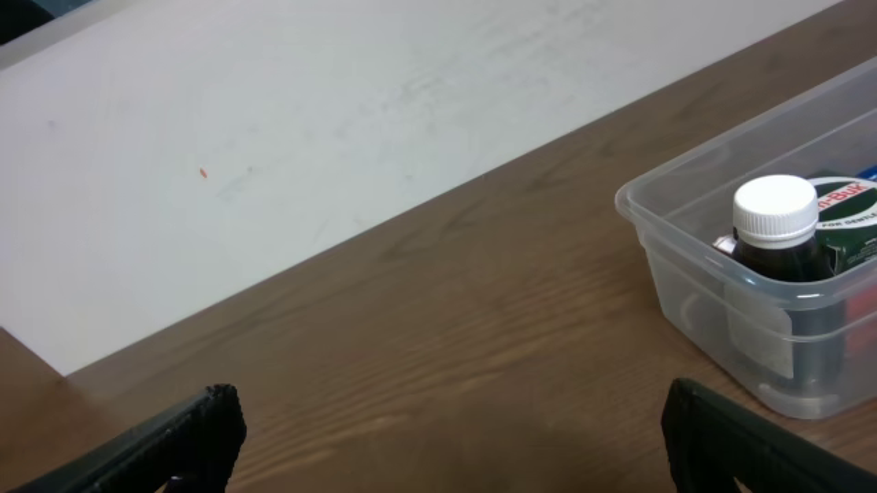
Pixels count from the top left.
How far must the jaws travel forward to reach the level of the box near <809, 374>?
88 millimetres

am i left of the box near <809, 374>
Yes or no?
yes

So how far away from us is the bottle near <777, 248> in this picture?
196 millimetres

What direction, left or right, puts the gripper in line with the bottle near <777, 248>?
right

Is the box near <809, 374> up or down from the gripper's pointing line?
down

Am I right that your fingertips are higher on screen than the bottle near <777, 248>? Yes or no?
no

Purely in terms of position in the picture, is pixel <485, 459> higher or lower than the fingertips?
lower

